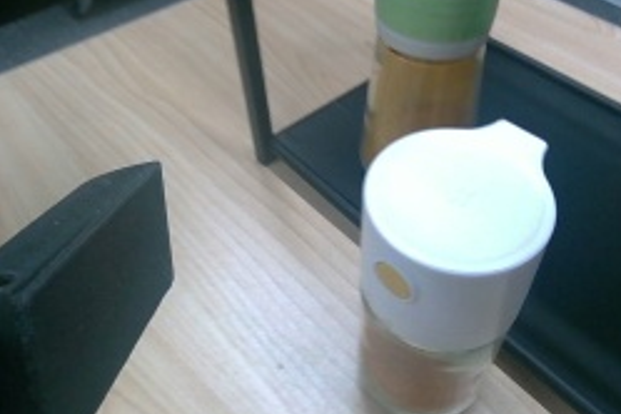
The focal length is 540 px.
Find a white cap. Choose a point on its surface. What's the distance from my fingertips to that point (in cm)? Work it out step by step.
Where the fingertips would meet: at (406, 179), depth ≈ 11.2 cm
White cap: at (457, 228), depth ≈ 17.5 cm
Ahead = object depth - fingertip depth = 17.5 - 11.2 = 6.3 cm
Right of the fingertips ≈ 2.1 cm
Down from the fingertips ≈ 1.9 cm
Total distance = √(ahead² + right² + down²) = √(6.3² + 2.1² + 1.9²) = 6.9 cm
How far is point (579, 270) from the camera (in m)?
0.304
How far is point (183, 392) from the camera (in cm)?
27.2
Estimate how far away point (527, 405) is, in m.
0.263
